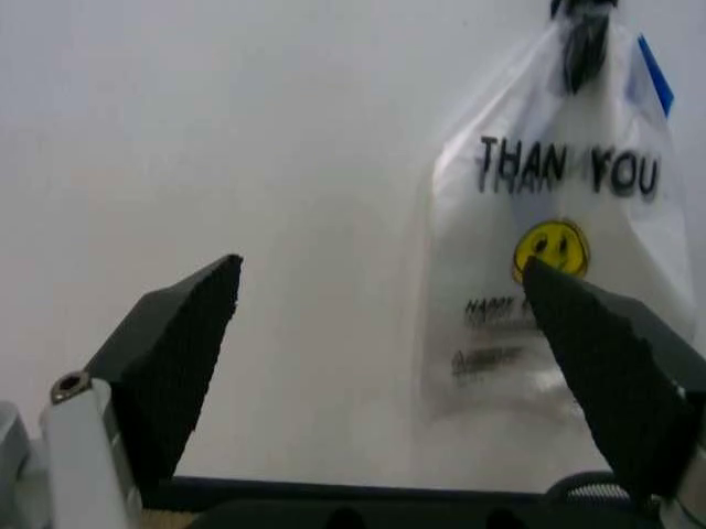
0.4 meters — is point (323, 408) closer than that to the camera? Answer yes or no.
Answer: No
Is the bag @ (551, 220) less than 0.75 meters out from the lens? Answer yes or no.
Answer: Yes
How much is the distance from the bag @ (551, 220) to point (300, 484) (m)? Round it.
Answer: About 0.46 meters
